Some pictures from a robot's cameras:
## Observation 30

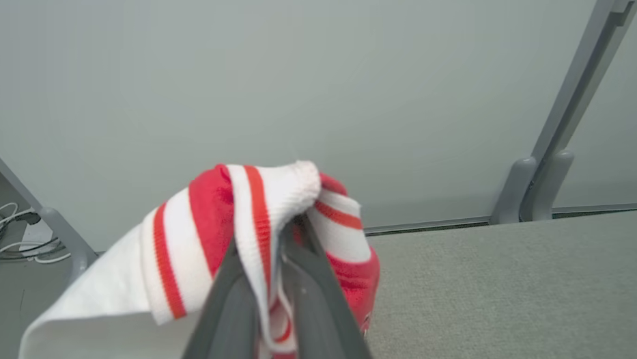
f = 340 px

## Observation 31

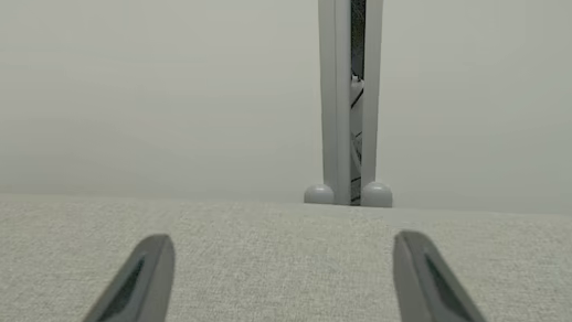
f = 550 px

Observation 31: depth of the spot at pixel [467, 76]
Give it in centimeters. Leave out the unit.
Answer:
61.8
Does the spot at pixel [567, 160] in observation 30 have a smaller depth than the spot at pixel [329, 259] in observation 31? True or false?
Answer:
false
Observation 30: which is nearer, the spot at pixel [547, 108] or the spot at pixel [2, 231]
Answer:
spot at pixel [547, 108]
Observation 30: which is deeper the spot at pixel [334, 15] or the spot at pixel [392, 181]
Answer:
spot at pixel [392, 181]
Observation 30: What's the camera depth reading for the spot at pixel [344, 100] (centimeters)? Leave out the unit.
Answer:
52.5
